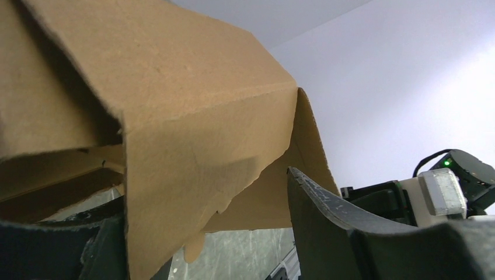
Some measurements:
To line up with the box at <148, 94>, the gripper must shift left.
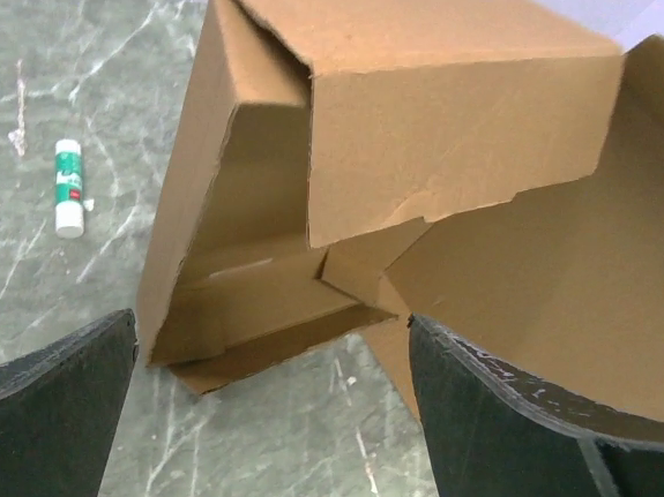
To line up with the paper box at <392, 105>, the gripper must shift right.
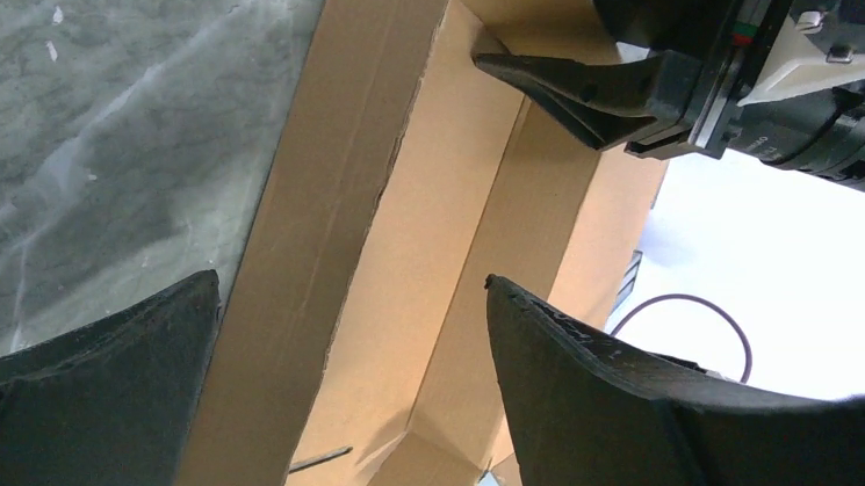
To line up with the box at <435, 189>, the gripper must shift right.
